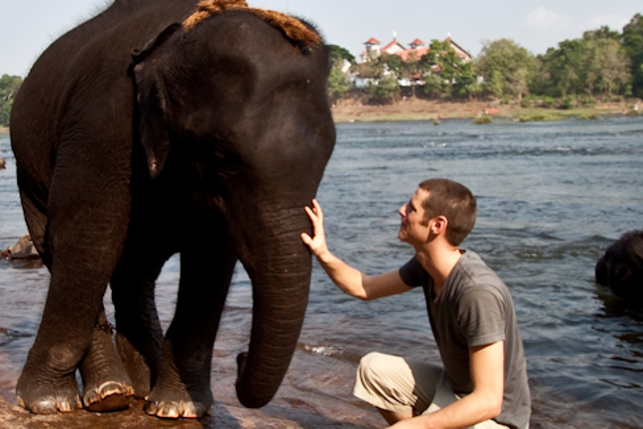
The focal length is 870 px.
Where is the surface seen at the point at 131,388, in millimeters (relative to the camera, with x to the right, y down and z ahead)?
(-1048, 960, 4735)

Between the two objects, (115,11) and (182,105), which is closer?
(182,105)

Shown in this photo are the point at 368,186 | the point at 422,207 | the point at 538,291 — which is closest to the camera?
the point at 422,207

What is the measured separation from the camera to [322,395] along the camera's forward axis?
18.1 ft

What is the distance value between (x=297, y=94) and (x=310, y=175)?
1.15 feet

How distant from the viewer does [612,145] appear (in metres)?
39.4

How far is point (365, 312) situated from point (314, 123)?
16.9 ft

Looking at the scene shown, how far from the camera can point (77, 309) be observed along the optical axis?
181 inches

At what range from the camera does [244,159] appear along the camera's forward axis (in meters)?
3.55

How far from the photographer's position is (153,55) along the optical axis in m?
4.04

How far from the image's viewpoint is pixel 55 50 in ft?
17.7

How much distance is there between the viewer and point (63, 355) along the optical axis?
15.4 ft

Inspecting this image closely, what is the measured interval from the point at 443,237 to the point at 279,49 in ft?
3.45

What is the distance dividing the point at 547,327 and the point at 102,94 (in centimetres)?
516

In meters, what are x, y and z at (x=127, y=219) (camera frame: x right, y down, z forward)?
(-0.98, 0.02, 4.36)

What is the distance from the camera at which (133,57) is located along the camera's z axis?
405cm

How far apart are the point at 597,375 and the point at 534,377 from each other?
52 centimetres

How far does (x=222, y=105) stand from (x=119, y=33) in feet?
4.08

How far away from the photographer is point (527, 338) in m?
7.56

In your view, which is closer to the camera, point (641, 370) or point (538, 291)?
point (641, 370)

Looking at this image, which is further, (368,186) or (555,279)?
(368,186)

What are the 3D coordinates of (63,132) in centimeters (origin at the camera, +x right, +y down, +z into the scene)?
(-135, -43, 457)

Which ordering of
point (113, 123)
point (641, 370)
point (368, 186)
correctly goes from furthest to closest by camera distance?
point (368, 186) → point (641, 370) → point (113, 123)
